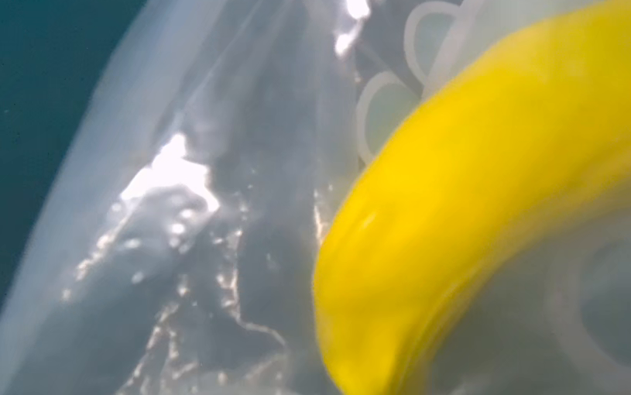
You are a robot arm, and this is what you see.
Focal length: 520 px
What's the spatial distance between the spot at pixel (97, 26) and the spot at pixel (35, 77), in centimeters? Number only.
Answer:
3.0
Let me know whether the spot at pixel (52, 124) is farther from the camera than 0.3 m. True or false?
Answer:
false
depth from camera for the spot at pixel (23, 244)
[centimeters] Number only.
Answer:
17.9
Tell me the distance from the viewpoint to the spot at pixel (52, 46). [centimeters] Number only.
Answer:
22.1
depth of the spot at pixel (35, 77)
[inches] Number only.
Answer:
8.5
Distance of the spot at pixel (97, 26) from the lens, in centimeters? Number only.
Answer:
21.8
